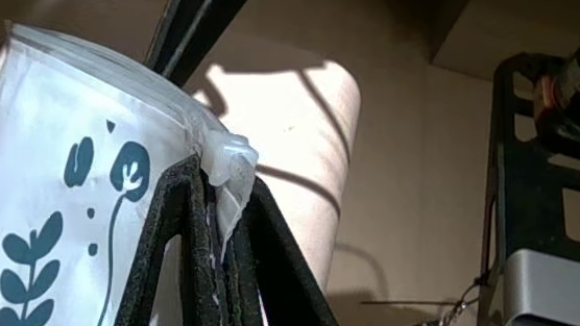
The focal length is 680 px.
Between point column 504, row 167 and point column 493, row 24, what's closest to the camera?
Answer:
It's point column 504, row 167.
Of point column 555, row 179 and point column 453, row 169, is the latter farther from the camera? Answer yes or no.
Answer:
Yes.
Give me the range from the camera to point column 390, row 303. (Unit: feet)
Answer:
Its depth is about 4.1 feet.
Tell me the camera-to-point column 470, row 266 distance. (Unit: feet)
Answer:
Somewhere near 4.5 feet.
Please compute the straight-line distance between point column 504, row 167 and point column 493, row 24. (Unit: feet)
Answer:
Roughly 3.7 feet in a straight line.
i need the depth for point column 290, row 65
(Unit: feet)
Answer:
Somewhere near 1.4 feet.
